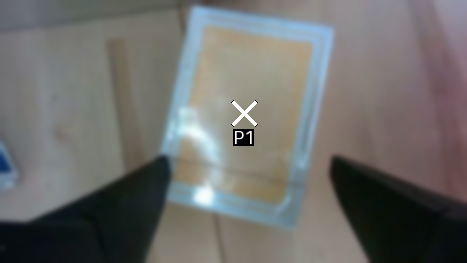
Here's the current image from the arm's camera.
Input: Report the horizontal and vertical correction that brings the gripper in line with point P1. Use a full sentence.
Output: Pointing the fingers straight at point P1 calls for a shift of 0.5 cm to the left and 2.4 cm up.
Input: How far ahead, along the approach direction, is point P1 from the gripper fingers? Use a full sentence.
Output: The axial distance from the jaws to point P1 is 0.8 cm.
